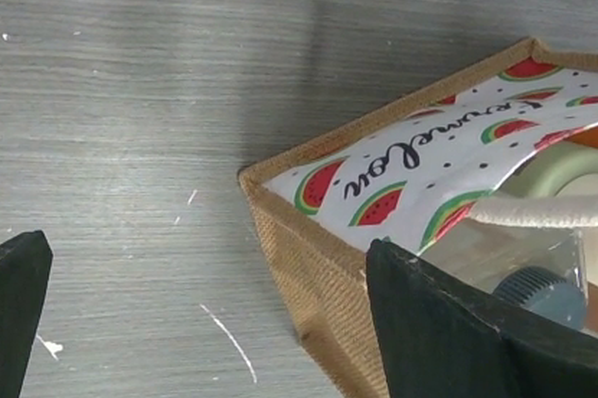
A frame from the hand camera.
measured depth of the bag located at x=332, y=329: 305mm
required lateral move for the bag located at x=332, y=329: right
